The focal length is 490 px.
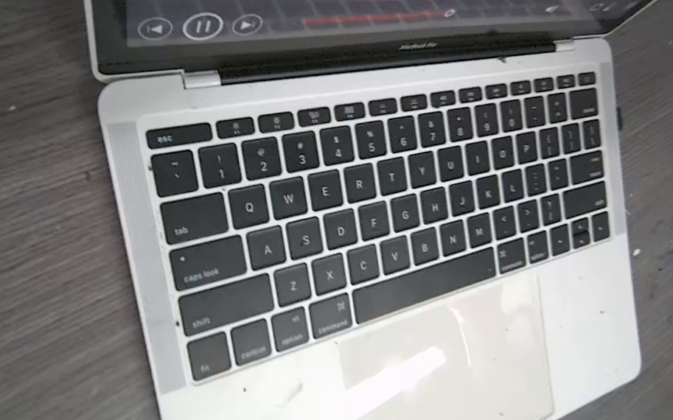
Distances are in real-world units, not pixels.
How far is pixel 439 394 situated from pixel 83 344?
181 mm

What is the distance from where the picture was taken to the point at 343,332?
242mm

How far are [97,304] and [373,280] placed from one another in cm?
12.8

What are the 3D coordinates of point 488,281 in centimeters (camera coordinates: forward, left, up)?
(28.6, -8.6, -3.9)

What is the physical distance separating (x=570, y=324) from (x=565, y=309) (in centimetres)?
1.0

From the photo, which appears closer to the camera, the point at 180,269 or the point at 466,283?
the point at 180,269

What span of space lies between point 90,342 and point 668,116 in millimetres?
399

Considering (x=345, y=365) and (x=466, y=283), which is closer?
(x=345, y=365)

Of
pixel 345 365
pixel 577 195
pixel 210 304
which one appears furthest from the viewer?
pixel 577 195

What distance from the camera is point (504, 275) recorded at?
11.48 inches

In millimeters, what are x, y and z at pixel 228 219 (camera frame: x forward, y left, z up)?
(214, 47, -4)

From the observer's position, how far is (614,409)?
0.35 metres

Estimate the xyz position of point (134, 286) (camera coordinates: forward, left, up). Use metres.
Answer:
(0.197, 0.082, -0.029)

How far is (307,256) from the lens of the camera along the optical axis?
23.2cm

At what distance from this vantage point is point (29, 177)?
18.1cm

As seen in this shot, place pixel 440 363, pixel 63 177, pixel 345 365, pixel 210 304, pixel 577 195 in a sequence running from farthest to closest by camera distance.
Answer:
pixel 577 195
pixel 440 363
pixel 345 365
pixel 210 304
pixel 63 177

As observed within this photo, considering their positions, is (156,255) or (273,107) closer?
(156,255)

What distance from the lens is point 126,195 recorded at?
0.19m

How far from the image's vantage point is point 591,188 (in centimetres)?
32.3

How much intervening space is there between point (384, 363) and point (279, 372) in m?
0.06

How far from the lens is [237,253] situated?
21.5 cm

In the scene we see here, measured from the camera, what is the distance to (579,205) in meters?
0.32

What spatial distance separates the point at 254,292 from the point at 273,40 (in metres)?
0.10
